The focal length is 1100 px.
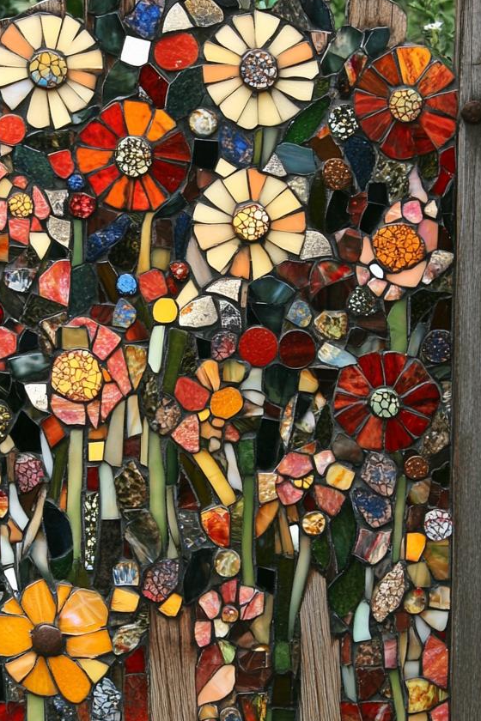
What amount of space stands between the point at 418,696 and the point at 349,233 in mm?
826

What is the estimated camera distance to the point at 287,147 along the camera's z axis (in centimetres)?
184

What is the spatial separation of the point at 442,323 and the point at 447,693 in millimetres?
660

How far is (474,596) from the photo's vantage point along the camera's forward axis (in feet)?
6.35

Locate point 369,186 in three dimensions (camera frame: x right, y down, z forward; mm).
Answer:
(217, -292, 1864)

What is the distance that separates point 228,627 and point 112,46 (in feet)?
3.29

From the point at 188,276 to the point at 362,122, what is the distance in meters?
0.39

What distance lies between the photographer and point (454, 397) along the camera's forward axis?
1.91 meters

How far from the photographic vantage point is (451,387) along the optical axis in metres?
1.91

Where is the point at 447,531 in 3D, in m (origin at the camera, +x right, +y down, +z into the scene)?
(0.36, 0.30, 1.93)

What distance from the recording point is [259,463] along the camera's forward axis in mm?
1891

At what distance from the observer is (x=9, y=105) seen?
1799 millimetres

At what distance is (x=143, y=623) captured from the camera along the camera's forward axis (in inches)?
74.5

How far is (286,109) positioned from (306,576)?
0.80 metres

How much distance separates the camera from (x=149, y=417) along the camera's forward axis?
1.87m

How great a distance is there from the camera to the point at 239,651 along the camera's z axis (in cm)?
192

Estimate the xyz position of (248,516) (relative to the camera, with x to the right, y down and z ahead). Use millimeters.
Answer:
(14, 271, 1899)

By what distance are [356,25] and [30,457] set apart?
0.90 m
